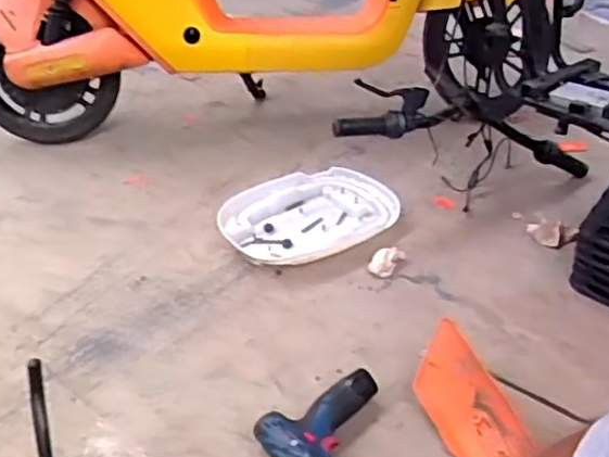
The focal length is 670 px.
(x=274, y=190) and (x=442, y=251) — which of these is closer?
(x=442, y=251)

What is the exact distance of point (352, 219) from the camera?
1.33 metres

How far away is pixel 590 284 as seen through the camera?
44.69 inches

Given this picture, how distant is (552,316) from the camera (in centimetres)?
111.6

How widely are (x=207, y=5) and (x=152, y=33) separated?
0.454 ft

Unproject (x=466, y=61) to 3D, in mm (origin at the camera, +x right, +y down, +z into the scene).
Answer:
(390, -404, 1606)

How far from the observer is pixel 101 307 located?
1171 mm

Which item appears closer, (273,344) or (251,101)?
(273,344)

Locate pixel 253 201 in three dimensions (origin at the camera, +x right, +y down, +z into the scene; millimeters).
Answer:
(-102, -55, 1347)

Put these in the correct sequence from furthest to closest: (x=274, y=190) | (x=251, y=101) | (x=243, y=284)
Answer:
(x=251, y=101), (x=274, y=190), (x=243, y=284)

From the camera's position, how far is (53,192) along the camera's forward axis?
147.9 centimetres

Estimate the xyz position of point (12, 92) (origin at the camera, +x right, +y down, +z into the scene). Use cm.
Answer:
(-69.1, -32.2, 159.3)

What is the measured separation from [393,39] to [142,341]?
84.9 cm

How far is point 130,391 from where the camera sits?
3.339 ft

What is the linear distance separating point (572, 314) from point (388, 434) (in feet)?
1.33

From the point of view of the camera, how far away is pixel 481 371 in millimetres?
962

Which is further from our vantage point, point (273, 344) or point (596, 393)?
point (273, 344)

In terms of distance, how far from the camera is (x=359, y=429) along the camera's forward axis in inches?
37.25

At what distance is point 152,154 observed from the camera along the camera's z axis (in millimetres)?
1604

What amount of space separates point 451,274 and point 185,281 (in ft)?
1.58

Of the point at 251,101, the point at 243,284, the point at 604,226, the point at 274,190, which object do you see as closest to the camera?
the point at 604,226

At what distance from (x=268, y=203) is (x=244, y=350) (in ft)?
1.25

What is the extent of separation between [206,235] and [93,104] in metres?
0.55
